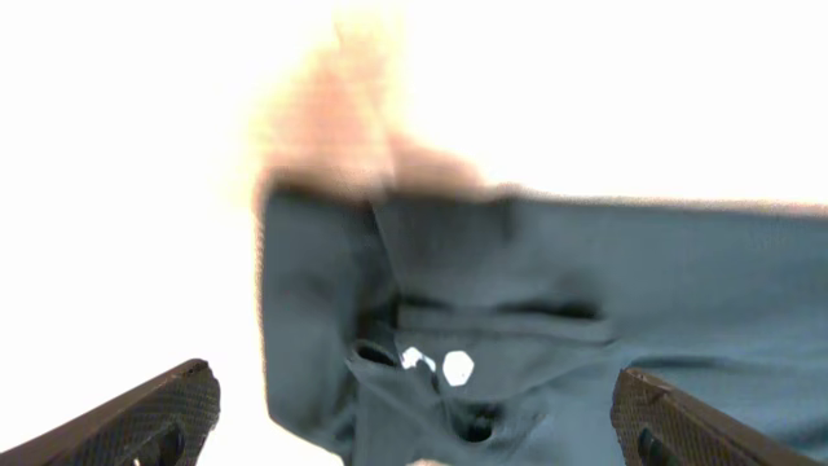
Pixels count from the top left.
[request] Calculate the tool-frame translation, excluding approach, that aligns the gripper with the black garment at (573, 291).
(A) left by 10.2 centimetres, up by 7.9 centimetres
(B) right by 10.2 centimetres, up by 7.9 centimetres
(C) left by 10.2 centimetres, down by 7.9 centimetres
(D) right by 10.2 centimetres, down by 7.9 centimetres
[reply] D
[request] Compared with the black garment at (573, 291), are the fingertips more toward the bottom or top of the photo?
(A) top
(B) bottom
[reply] B
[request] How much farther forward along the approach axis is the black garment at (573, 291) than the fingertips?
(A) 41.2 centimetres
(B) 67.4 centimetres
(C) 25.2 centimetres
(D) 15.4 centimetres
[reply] D
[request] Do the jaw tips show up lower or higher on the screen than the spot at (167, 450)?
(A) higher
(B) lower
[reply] A
